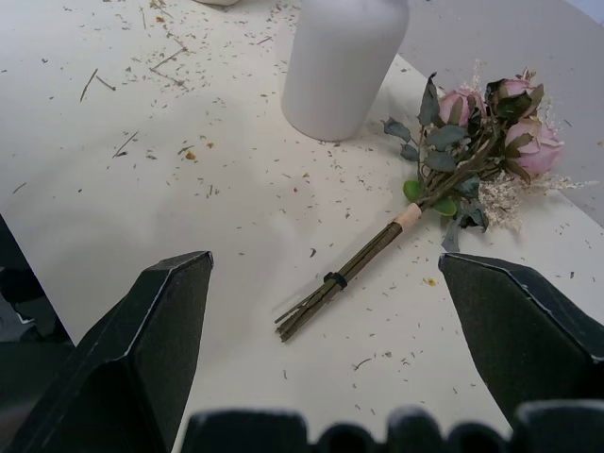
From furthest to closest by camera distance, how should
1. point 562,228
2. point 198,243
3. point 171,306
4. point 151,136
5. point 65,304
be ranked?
point 562,228, point 151,136, point 198,243, point 65,304, point 171,306

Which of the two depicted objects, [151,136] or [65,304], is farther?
[151,136]

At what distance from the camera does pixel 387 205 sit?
0.980 ft

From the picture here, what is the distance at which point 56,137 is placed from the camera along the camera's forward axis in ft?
0.858

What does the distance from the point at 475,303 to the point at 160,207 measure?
0.214 metres

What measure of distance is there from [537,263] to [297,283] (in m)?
0.204

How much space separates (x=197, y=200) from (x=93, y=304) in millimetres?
93

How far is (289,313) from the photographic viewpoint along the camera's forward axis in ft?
0.772

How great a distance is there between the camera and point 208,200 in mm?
264

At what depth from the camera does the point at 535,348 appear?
6.9 cm

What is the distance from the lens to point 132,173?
0.855 ft

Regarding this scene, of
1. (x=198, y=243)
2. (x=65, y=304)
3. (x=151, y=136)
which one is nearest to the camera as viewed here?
(x=65, y=304)

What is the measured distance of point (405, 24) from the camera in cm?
24.4

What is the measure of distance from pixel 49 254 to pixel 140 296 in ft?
0.629

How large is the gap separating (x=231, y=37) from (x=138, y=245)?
0.237m

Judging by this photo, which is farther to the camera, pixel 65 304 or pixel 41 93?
pixel 41 93

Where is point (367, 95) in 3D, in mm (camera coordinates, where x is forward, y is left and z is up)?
(282, -53, 99)

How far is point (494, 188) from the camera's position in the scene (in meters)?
0.298

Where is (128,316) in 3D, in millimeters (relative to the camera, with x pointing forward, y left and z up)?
(65, 29, -16)

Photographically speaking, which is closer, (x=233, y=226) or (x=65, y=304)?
(x=65, y=304)

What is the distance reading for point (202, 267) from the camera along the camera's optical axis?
96 millimetres

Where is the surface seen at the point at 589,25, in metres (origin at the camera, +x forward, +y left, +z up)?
(0.555, -0.435, 0.300)

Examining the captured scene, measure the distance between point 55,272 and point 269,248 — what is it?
0.424 feet
